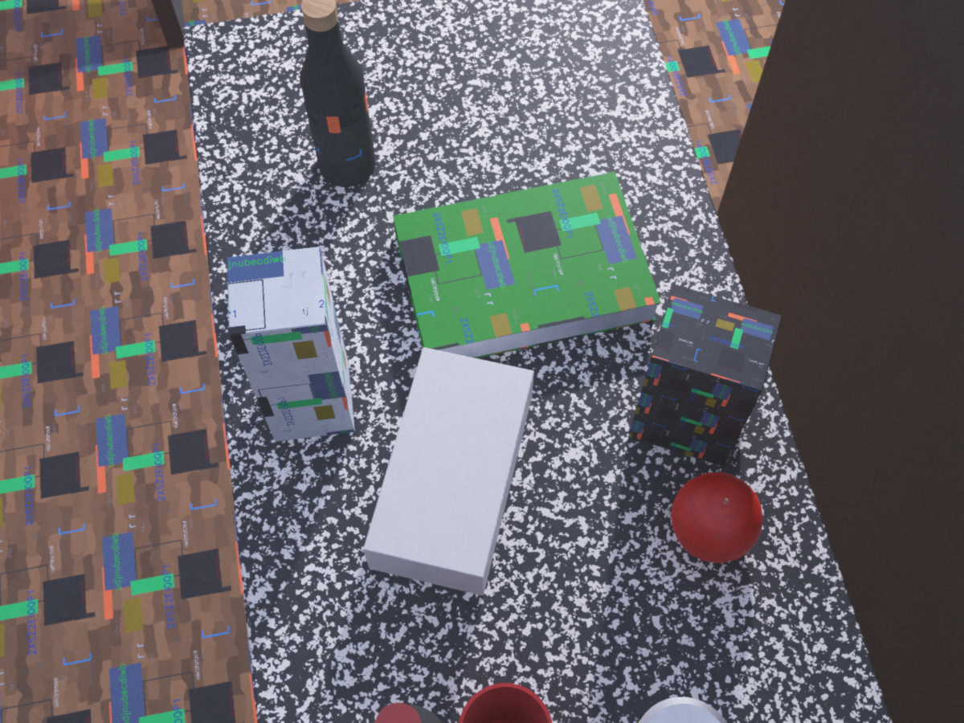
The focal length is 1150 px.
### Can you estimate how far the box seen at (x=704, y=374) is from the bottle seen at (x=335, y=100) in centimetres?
43.3 cm

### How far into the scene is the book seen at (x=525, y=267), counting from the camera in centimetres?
110.8 cm

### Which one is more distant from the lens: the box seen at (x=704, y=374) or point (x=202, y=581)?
point (x=202, y=581)

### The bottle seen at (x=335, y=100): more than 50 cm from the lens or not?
yes

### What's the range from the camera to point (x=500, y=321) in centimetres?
108.2 cm

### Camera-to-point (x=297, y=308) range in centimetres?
88.7 cm

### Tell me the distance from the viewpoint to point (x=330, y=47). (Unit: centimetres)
102.9 cm

